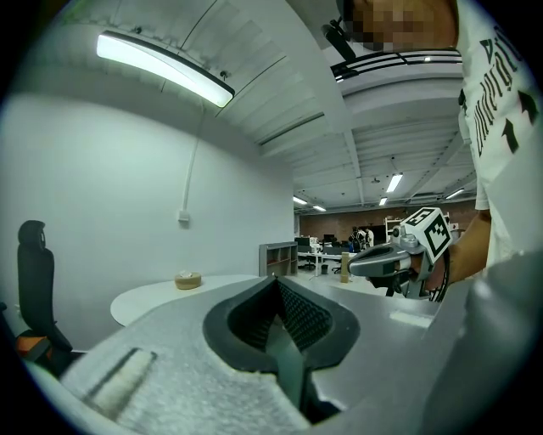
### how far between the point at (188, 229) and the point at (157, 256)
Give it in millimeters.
My estimate is 364 millimeters.

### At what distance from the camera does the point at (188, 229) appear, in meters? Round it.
About 1.07 meters.

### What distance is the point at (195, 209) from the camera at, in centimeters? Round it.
Its depth is about 114 centimeters.

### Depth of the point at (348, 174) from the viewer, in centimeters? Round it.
Looks like 285 centimeters.

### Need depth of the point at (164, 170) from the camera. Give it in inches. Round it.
I'd say 36 inches.

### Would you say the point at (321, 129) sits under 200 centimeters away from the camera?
yep

